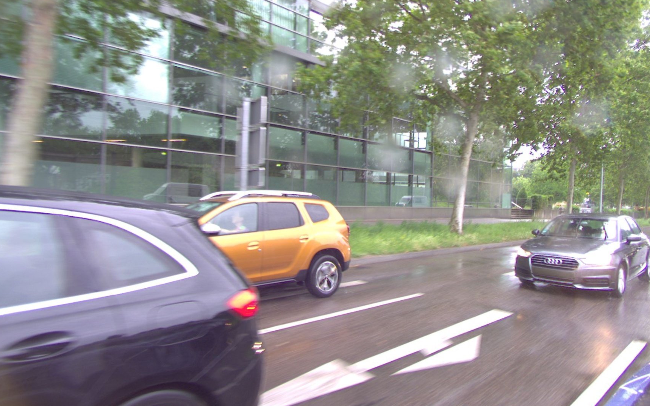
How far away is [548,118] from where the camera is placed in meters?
22.3

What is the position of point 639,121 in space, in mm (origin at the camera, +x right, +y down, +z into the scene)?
(20140, -4995, 23686)

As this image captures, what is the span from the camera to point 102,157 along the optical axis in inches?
621

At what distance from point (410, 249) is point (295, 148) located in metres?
23.0

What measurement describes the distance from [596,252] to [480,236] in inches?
373

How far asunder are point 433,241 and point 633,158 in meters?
33.4

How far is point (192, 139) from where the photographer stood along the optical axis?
2835 cm

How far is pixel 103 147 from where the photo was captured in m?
15.8

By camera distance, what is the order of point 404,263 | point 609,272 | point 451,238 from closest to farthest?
point 609,272 < point 404,263 < point 451,238

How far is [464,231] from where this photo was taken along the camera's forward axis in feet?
54.3

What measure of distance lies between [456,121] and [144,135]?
15.2 m

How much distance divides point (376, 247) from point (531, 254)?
4.67m

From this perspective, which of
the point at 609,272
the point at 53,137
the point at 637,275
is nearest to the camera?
the point at 609,272

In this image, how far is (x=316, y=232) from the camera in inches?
237

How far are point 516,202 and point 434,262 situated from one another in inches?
1795

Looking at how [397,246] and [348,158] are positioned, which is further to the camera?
[348,158]

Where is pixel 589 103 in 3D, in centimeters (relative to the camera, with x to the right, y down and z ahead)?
(1800, -647, 2521)

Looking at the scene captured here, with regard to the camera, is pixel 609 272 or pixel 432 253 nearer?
pixel 609 272

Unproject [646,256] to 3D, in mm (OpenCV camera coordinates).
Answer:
(6469, 1039, 7464)

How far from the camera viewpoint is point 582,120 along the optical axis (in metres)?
22.7

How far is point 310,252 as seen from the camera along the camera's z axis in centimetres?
592

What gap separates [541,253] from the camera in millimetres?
6804

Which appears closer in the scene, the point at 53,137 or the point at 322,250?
the point at 322,250
